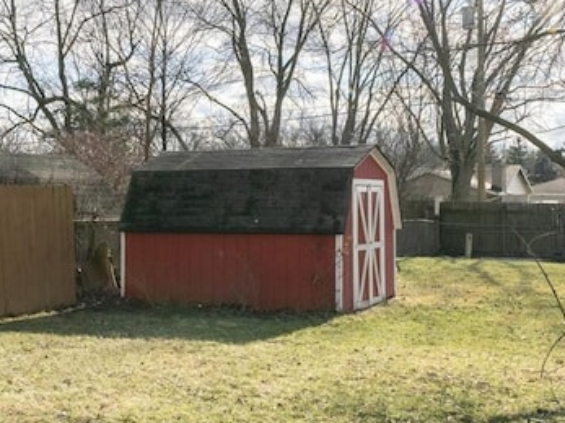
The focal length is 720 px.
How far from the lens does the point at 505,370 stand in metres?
6.78

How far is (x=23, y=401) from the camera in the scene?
19.1ft

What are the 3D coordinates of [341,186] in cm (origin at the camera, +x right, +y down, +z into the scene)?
(90, -38, 1096)

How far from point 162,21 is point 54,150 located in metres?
5.76

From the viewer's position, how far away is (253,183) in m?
11.7

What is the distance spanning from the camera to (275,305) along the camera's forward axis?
36.7 feet

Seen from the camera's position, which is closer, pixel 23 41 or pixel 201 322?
pixel 201 322

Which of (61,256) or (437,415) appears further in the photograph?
(61,256)

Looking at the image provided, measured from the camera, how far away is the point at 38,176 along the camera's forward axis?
64.4 ft

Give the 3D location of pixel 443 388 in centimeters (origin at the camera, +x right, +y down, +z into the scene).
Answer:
(140, 153, 608)

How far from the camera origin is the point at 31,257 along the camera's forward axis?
36.8ft

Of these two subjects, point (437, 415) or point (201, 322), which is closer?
point (437, 415)

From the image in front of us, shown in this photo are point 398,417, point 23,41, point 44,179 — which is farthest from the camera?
point 23,41

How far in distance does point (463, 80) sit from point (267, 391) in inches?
550

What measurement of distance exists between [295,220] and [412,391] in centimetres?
531

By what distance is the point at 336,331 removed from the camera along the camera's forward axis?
30.8 feet

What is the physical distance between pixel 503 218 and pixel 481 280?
736 centimetres

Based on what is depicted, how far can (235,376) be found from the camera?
6.64 m

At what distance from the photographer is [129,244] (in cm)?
1228

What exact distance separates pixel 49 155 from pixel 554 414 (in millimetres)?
19689

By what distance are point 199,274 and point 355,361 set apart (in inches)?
196

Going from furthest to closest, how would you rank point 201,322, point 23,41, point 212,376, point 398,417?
point 23,41 → point 201,322 → point 212,376 → point 398,417

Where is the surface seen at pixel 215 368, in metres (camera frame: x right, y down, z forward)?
(-0.65, 1.54, 7.00)
